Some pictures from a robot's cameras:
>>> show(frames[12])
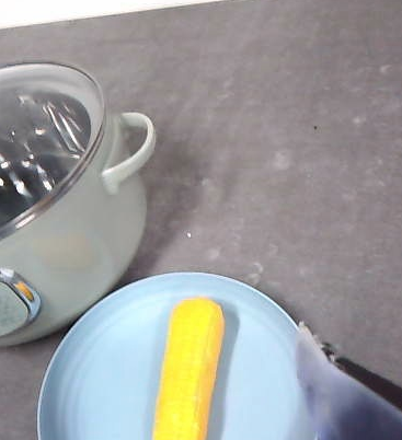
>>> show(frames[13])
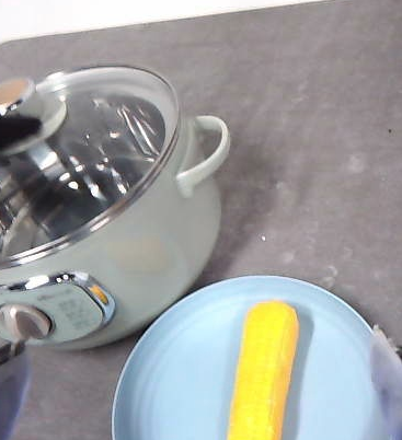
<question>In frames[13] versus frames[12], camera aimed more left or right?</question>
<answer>Left</answer>
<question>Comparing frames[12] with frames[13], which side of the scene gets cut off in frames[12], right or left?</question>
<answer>Left</answer>
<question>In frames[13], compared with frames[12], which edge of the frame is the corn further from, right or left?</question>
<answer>Left</answer>
